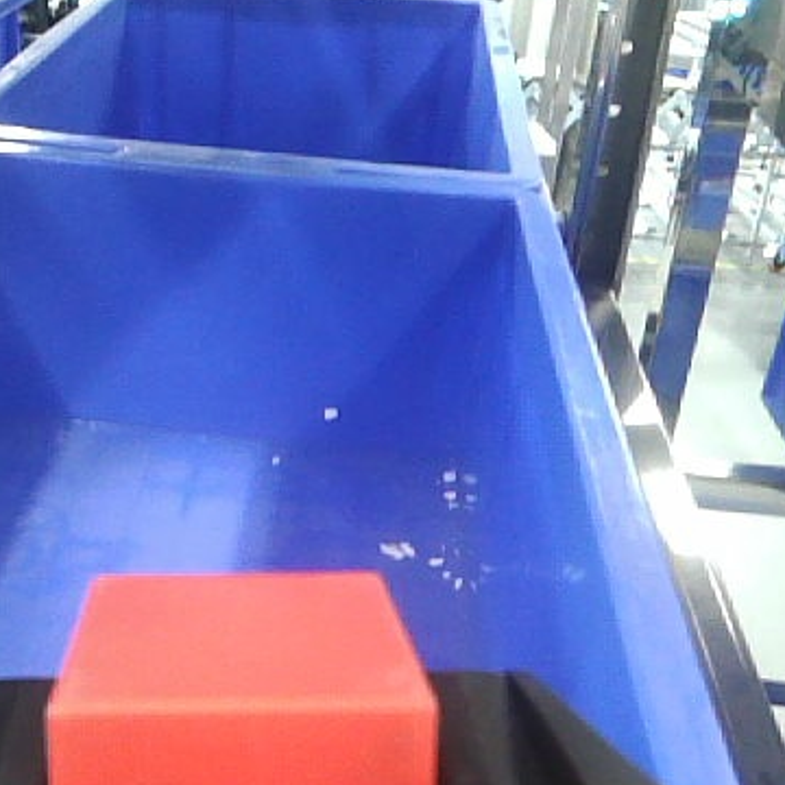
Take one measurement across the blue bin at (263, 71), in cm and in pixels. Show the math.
True size ≈ 33.2 cm
Endpoints: (26, 52), (520, 92)
Apparent size = √((520 − 26)² + (92 − 52)²) = 496 px
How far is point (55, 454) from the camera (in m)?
0.633
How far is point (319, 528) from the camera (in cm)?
58.6
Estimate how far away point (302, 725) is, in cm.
9.2
